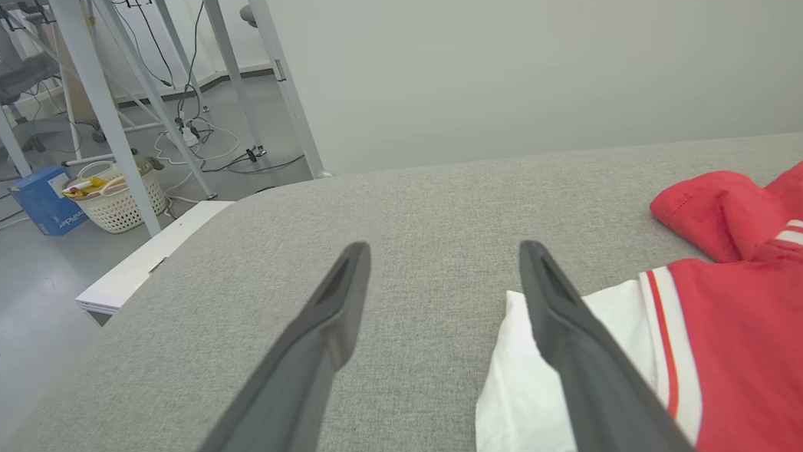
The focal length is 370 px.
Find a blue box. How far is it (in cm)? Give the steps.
Location: (43, 202)
Edge pixels: (35, 172), (64, 234)
Apparent size = sqrt((64 - 35)**2 + (234 - 172)**2) = 68 px
Actual size ~ 21.9 cm
Depth = focal length * actual size / apparent size = 370 * 21.9 / 68 = 119.2 cm
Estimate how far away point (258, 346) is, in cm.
24.7
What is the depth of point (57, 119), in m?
2.16
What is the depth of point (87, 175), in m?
1.26
